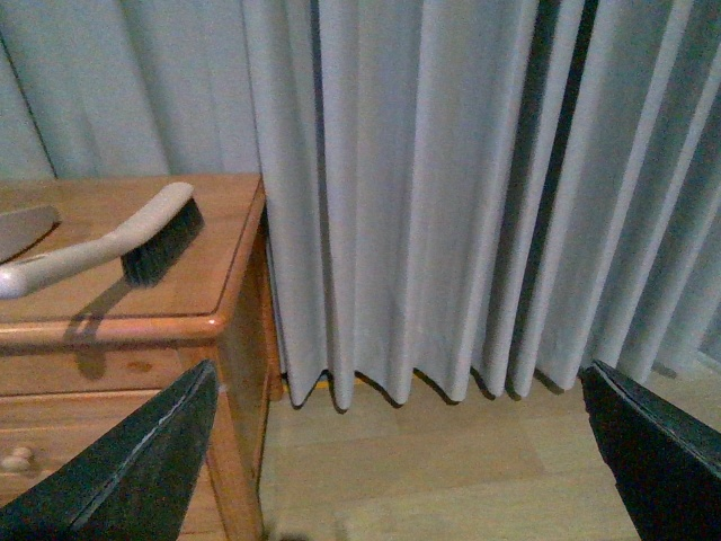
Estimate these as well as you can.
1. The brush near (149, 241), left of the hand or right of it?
Easy: left.
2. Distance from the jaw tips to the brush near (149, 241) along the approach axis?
Approximately 13.7 in.
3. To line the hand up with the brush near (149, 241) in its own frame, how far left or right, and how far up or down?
The gripper should go 9.1 in to the left and 5.3 in down.
